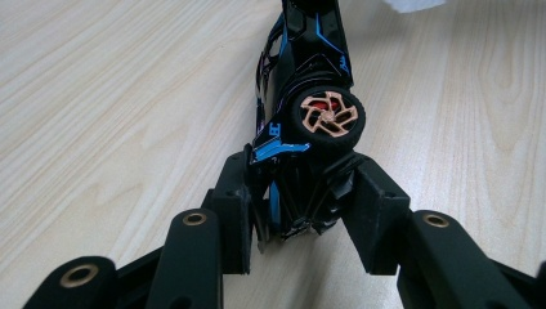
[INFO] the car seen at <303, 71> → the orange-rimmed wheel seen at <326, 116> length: 0.8 inches.
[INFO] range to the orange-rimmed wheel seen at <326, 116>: 2.7 inches.
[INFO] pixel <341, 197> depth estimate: 3.1 inches.
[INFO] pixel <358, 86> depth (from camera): 7.0 inches.
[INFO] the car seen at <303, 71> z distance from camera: 3.3 inches.
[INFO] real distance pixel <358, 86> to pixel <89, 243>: 6.7 inches.
